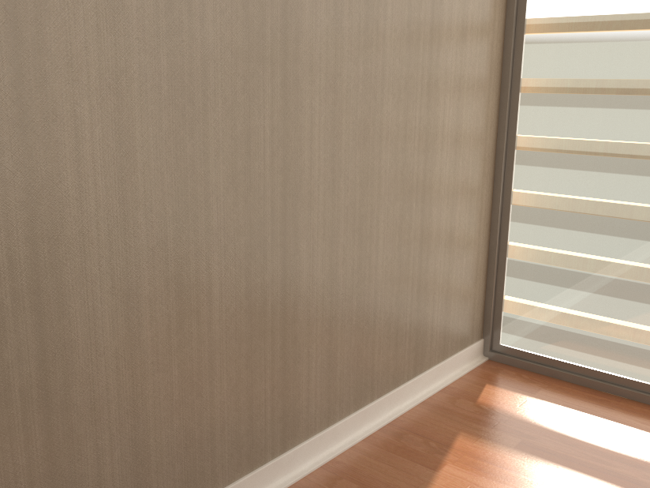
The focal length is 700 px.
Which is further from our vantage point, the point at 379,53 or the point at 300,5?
the point at 379,53

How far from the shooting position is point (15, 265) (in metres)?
1.82

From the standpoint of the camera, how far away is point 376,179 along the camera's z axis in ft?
10.0

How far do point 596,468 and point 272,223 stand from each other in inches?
69.3

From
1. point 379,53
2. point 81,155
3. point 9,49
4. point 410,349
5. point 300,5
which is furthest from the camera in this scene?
point 410,349

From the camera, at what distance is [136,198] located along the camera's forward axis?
2086mm

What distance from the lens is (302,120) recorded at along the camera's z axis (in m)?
2.62

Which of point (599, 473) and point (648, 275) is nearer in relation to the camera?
point (599, 473)

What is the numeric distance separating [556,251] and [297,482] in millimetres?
1915

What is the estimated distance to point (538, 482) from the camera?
9.52 feet

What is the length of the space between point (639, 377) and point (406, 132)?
1797mm

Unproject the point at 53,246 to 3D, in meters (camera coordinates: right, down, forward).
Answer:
(-0.74, 0.01, 1.90)

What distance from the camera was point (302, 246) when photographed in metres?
2.73

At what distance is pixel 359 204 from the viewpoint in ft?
9.80

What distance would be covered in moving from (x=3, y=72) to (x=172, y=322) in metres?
0.93

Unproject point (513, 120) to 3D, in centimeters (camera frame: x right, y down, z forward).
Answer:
(103, -67, 385)

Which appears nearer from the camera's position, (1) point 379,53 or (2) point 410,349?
(1) point 379,53

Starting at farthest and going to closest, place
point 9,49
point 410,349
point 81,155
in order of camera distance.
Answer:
point 410,349, point 81,155, point 9,49

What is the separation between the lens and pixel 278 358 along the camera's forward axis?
273cm

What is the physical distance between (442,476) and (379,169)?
1325 millimetres

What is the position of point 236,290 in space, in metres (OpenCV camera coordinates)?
(-0.32, 0.16, 2.48)

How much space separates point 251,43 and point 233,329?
100 centimetres

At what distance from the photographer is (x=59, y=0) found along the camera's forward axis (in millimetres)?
1802
